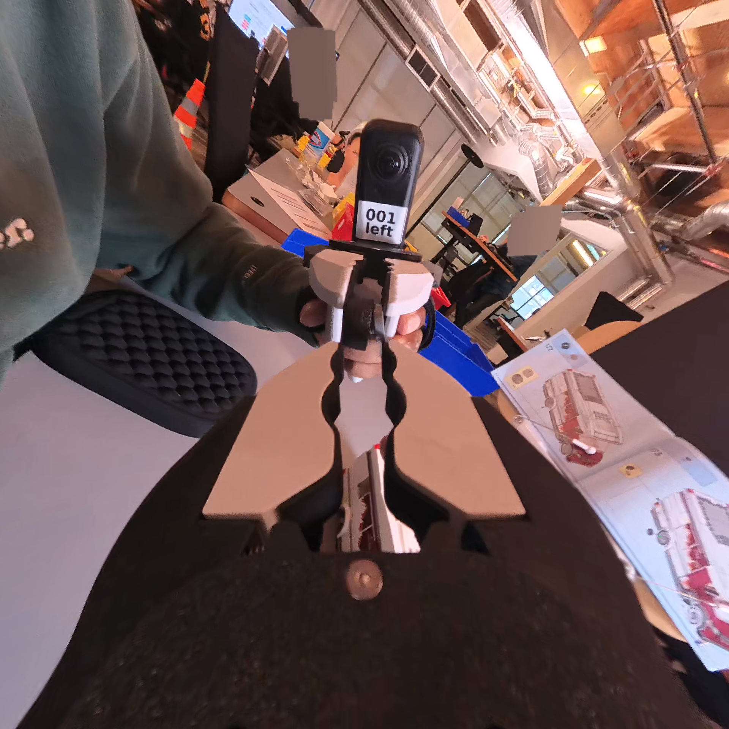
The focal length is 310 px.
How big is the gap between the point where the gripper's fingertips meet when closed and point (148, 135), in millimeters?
252

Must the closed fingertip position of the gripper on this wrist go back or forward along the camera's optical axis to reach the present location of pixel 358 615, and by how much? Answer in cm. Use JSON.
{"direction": "back", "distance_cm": 9.9}

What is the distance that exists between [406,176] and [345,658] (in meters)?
0.252

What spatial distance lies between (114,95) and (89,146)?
0.044m

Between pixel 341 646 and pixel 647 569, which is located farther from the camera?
pixel 647 569

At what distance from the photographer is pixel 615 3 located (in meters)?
2.766

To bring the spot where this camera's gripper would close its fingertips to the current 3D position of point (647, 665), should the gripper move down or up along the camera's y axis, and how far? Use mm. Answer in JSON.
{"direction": "down", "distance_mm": 52}

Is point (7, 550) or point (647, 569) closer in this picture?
point (7, 550)

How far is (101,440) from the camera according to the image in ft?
0.769

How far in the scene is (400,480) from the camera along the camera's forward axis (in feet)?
0.229

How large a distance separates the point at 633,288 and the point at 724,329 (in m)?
5.363

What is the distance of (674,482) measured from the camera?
337mm

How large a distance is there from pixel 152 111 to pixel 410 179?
20.8cm

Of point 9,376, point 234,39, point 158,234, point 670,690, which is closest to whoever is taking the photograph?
point 670,690

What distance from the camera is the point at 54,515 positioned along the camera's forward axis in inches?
7.56

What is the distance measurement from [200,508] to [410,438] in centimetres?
5.0

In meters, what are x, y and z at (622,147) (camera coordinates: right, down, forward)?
(2.730, -2.299, 3.241)

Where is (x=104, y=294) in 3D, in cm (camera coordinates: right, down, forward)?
(-25.6, -6.9, 30.1)

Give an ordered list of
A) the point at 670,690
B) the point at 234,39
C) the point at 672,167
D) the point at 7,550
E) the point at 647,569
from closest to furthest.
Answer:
the point at 670,690, the point at 7,550, the point at 647,569, the point at 234,39, the point at 672,167

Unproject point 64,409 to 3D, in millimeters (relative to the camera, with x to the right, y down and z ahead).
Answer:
(-227, 34, 232)

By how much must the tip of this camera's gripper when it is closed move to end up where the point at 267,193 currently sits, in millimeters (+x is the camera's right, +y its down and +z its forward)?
(-267, -463, 696)

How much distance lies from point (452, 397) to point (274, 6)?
636.2 centimetres

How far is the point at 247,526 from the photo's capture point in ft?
0.199

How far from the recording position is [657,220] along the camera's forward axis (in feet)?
11.803

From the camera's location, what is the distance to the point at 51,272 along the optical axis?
18.1 cm

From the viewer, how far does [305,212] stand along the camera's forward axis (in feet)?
3.209

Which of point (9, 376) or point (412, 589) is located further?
point (9, 376)
